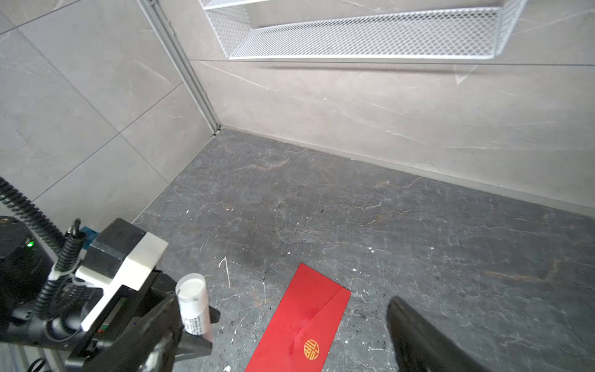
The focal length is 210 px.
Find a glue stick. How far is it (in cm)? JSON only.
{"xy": [191, 287], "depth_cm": 19.2}
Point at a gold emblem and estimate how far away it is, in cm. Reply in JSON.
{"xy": [310, 346], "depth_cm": 35.2}
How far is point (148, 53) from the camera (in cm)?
63.0
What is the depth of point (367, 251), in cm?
42.1
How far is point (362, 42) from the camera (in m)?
0.32
